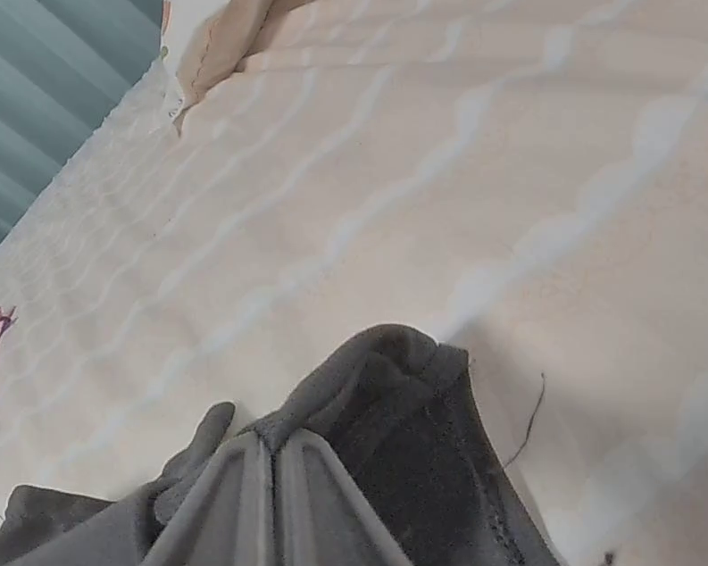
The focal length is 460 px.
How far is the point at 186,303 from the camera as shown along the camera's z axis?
0.27 meters

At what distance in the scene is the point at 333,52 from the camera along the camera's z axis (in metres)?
0.33

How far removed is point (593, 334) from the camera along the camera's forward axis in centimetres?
13.1

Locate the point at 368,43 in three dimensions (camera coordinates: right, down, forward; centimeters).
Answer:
(1.5, -17.1, 30.8)

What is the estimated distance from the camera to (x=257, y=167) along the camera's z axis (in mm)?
308

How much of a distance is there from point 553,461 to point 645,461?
0.02 meters

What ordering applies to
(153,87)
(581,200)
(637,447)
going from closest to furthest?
(637,447) → (581,200) → (153,87)

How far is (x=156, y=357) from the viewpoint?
258 millimetres

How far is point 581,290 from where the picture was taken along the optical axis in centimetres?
14.0

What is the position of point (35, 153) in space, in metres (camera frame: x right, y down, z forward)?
(-1.104, -0.423, 1.315)

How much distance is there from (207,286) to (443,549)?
0.20 metres

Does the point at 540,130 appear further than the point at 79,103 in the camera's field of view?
No

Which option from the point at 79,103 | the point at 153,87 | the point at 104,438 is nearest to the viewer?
the point at 104,438

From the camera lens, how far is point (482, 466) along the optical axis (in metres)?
0.12

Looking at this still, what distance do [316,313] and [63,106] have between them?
152.7 centimetres

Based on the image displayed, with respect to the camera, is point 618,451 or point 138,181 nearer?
point 618,451

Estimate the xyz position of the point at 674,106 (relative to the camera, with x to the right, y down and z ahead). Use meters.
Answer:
(0.116, -0.056, 0.142)

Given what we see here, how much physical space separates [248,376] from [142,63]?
1451 mm

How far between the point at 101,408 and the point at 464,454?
9.41 inches

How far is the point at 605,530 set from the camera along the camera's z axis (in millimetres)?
104

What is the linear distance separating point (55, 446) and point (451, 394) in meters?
0.29

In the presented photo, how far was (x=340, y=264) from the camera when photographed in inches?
8.32

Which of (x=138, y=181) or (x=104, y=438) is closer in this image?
(x=104, y=438)
